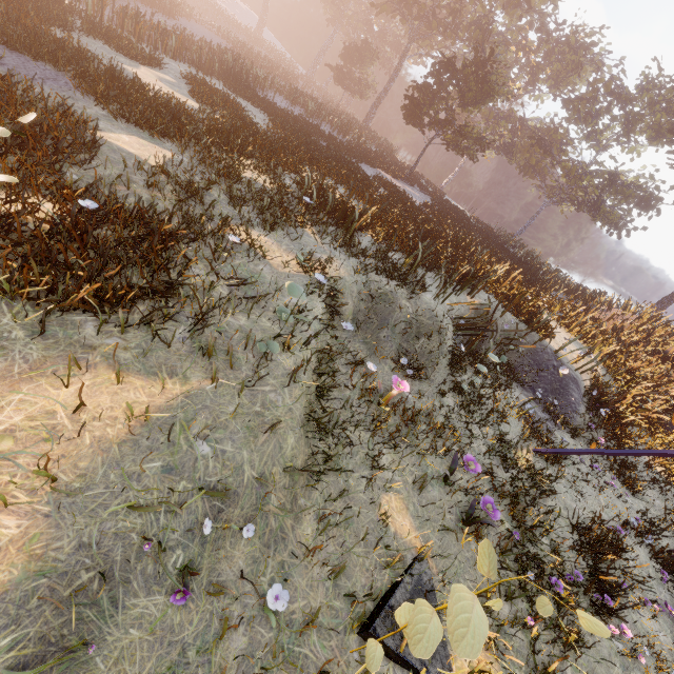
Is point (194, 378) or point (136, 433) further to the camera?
point (194, 378)

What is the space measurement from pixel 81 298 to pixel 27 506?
2.09 m

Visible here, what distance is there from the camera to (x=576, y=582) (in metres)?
5.50

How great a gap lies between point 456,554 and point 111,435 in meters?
4.87

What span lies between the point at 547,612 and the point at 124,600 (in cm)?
300

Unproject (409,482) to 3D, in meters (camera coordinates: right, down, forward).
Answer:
(1.18, 2.39, 5.53)

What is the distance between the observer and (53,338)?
318 centimetres

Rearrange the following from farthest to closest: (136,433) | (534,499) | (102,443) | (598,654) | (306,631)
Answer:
(534,499)
(598,654)
(306,631)
(136,433)
(102,443)

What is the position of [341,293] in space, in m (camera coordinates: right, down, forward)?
(0.10, -0.93, 7.16)

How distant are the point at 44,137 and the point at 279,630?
26.1ft

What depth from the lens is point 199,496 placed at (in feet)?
8.86

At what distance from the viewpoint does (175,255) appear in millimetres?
5055

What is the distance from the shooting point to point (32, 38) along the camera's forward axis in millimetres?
7824

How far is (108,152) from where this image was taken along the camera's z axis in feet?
20.8

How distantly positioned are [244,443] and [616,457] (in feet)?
39.0

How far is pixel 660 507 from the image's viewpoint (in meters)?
9.46

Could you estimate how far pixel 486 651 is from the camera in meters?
4.17

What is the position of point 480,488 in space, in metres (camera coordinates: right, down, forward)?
(2.61, 2.75, 6.13)

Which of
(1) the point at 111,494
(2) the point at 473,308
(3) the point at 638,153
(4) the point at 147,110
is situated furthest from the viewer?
(3) the point at 638,153

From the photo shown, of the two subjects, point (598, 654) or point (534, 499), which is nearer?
point (598, 654)

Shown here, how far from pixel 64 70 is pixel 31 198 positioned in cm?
632

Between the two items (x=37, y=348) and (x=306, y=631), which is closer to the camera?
(x=37, y=348)

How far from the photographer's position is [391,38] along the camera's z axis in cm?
5275
